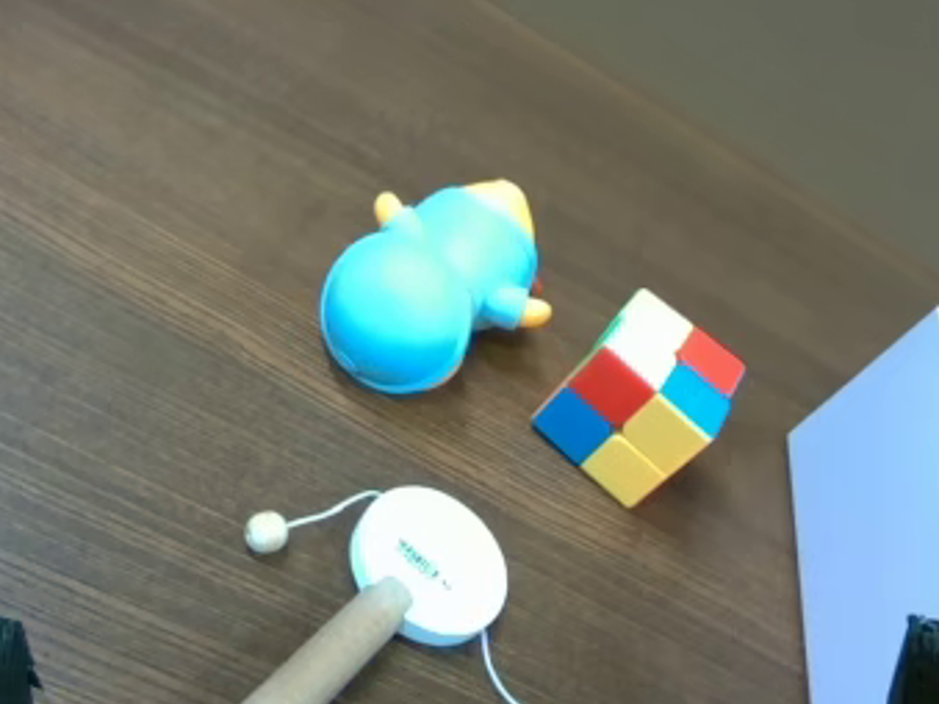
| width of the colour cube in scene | 6.8cm. |
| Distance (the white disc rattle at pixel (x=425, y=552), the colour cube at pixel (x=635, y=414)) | 9.2cm. |
